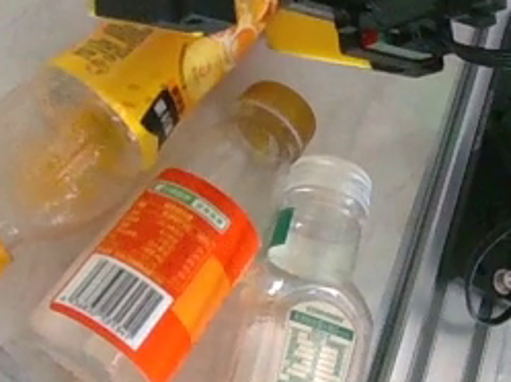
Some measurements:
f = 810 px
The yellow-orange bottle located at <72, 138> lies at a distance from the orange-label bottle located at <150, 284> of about 7.1 cm.
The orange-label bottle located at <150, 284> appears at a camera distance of 30.0 cm.
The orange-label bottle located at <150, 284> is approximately 5.0 cm in width.
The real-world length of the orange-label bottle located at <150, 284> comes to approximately 7.2 cm.
